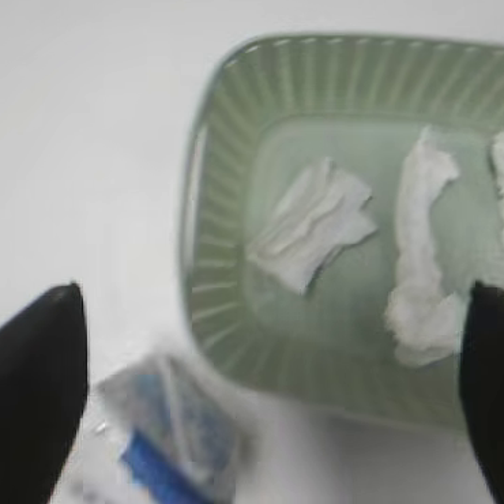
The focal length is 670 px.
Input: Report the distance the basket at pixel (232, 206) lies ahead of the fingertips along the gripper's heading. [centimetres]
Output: approx. 20.7 cm
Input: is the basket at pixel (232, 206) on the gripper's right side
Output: no
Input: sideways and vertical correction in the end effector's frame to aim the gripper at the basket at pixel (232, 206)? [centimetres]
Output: left: 1.8 cm, down: 6.8 cm
